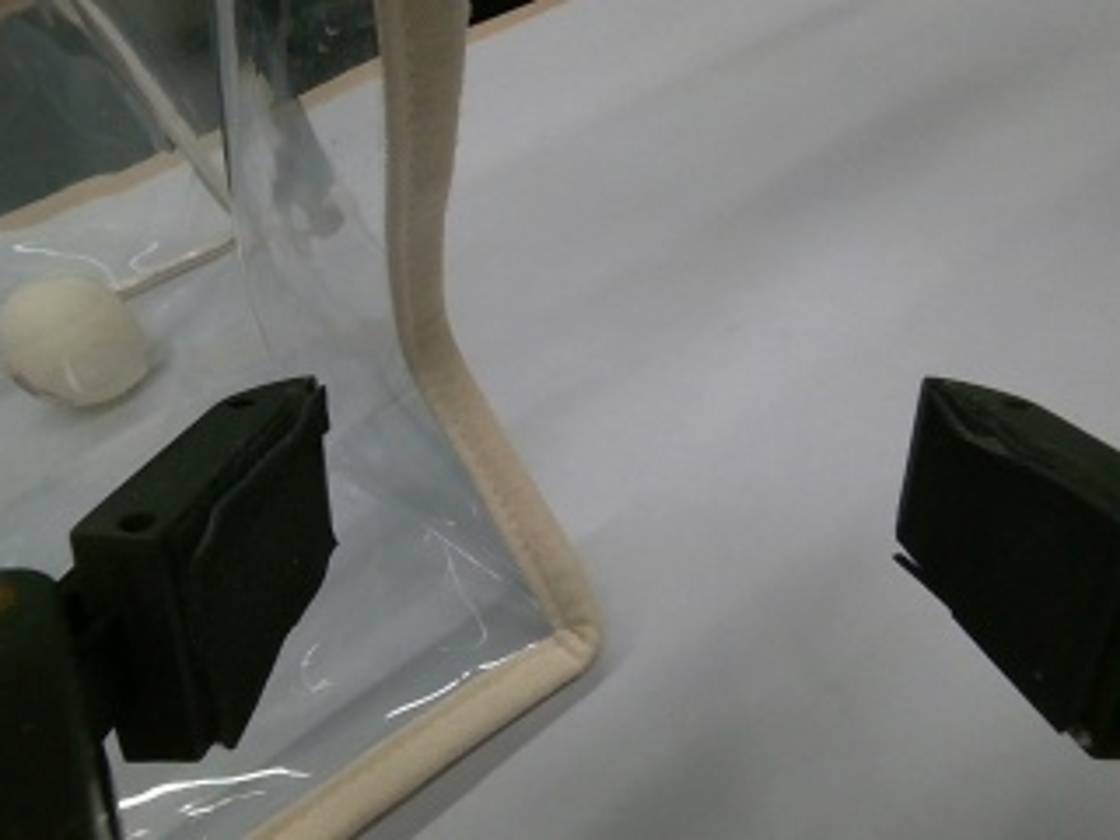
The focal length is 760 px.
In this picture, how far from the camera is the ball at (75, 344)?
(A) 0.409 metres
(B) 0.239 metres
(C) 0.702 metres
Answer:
B
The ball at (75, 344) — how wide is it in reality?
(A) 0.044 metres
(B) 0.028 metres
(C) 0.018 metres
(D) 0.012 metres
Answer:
A
